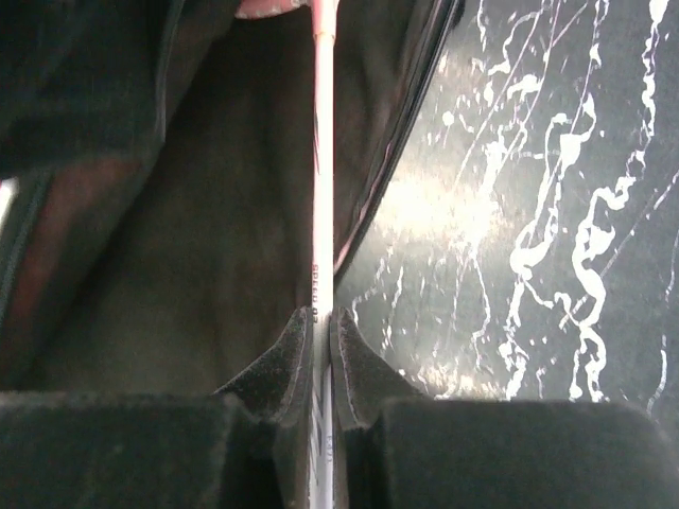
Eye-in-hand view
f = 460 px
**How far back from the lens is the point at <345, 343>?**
11.0 centimeters.

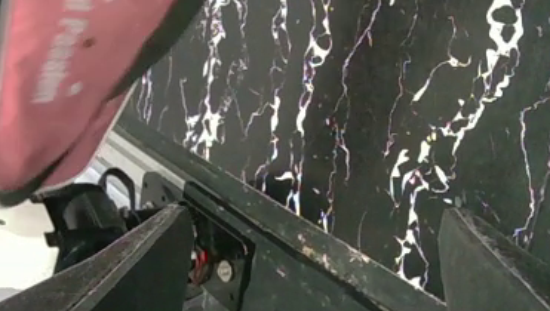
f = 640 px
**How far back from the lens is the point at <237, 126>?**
57.3 centimeters.

